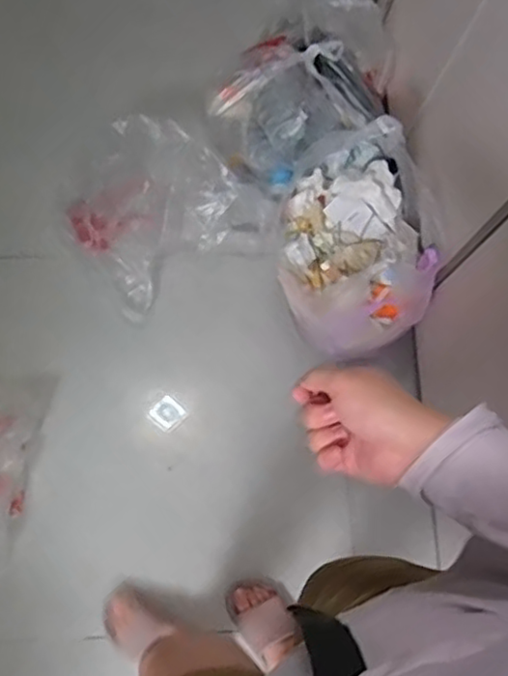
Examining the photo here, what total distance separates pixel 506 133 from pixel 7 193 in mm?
997

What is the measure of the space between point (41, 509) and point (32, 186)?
27.51 inches

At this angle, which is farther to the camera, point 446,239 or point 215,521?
point 215,521

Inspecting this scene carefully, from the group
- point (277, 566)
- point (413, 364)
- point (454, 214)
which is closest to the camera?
point (454, 214)

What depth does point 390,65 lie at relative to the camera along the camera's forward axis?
4.941 ft

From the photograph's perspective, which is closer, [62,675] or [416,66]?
[62,675]

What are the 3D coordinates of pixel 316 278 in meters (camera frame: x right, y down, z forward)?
(0.114, -0.108, 1.246)

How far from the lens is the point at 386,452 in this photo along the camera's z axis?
0.448 meters

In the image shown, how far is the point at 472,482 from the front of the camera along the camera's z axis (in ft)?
1.393

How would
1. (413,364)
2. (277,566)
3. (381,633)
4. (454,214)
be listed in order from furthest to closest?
(413,364) → (277,566) → (454,214) → (381,633)

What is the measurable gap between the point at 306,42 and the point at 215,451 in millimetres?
869

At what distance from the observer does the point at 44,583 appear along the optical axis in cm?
122.0

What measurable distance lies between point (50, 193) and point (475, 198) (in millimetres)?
872

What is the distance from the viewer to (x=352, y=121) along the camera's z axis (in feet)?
4.716

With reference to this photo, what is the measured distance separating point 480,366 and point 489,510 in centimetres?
67.4

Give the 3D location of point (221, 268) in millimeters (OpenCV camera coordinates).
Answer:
(-72, -148, 1445)

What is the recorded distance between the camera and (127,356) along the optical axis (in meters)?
1.400

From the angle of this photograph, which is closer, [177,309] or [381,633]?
[381,633]

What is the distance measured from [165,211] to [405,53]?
0.598 meters

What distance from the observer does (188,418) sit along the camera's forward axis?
55.23 inches

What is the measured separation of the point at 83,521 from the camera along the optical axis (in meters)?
1.275

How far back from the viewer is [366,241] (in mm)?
1292

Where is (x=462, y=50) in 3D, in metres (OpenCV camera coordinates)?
(0.312, -0.432, 1.061)
